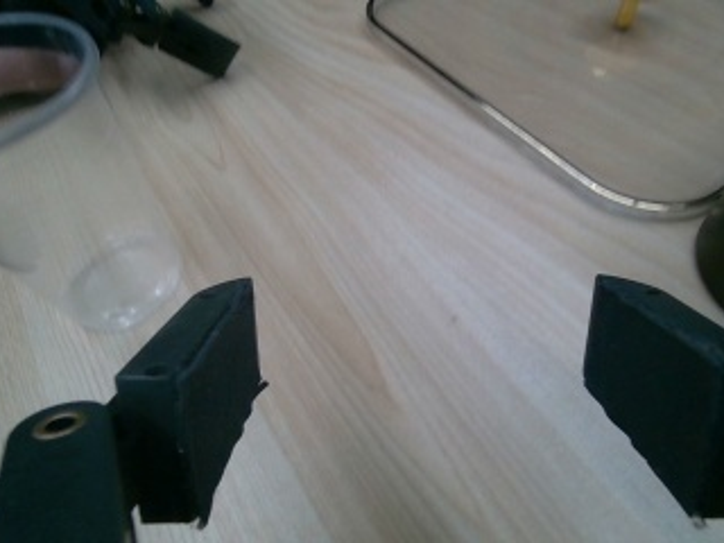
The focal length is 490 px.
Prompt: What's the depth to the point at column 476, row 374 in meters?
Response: About 0.170 m from the camera.

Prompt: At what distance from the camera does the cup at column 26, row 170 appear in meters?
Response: About 0.131 m from the camera.

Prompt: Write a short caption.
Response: Open gripper above a wooden table

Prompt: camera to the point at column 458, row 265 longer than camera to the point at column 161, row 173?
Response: nope

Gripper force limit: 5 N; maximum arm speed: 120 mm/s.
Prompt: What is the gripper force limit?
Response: The gripper force limit is 5 N.

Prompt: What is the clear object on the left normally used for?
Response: Holding drinks

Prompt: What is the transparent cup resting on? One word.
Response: Table

